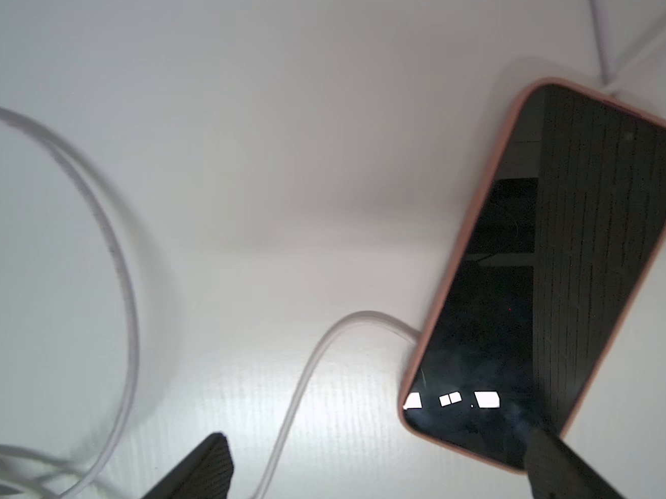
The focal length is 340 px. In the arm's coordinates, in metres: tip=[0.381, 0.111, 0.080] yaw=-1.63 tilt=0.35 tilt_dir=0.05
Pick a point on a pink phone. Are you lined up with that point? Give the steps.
Pink phone: pixel (588, 175)
Spot straight below the gripper: (389, 354)
Gap right in the picture ≈ 0.083 m
Gap up in the picture ≈ 0.078 m
Picture right, in the arm's axes = (cos(yaw), sin(yaw)) = (cos(-1.63), sin(-1.63)) = (-0.059, -0.998)
Picture up, in the arm's axes = (-sin(yaw), cos(yaw)) = (0.998, -0.059)
Move = gap right × picture right + gap up × picture up = 0.083 × (-0.059, -0.998) + 0.078 × (0.998, -0.059) = (0.073, -0.087) m
Goal = tip + move = (0.381, 0.111) + (0.073, -0.087) = (0.454, 0.024) m
Distance to move = √(0.073² + (-0.087)²) = 0.114 m
Lined up (within 0.02 m)? 0.114 ≥ 0.02, so no
